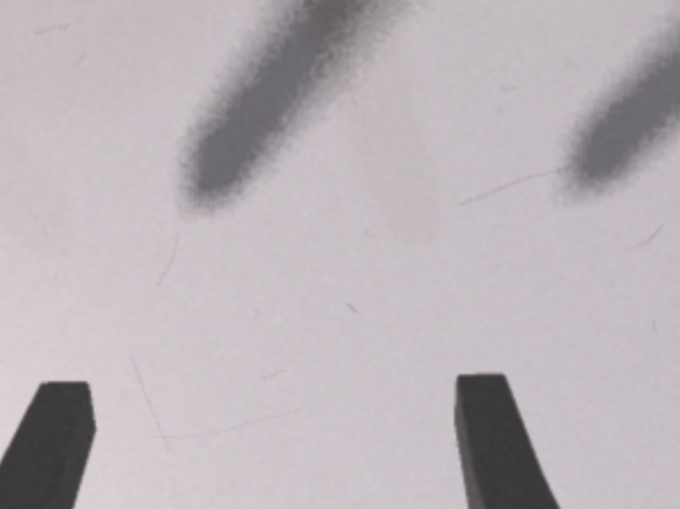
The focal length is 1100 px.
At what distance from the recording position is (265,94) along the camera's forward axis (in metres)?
0.19

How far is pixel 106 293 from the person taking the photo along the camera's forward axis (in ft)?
0.66

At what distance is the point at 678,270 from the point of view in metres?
0.20

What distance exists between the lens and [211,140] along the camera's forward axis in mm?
193
